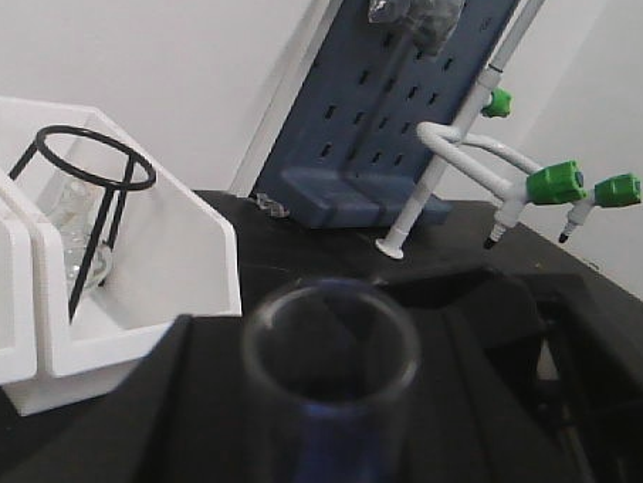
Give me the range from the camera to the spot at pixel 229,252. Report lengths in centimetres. Looks like 50 centimetres.
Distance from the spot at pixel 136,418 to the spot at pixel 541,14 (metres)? They're about 1.32 metres apart.
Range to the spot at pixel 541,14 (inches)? 49 inches from the camera.
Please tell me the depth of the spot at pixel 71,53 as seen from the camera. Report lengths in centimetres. 62 centimetres from the camera.
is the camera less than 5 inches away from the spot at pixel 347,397 Yes.
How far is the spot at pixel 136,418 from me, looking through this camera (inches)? Roughly 3 inches.
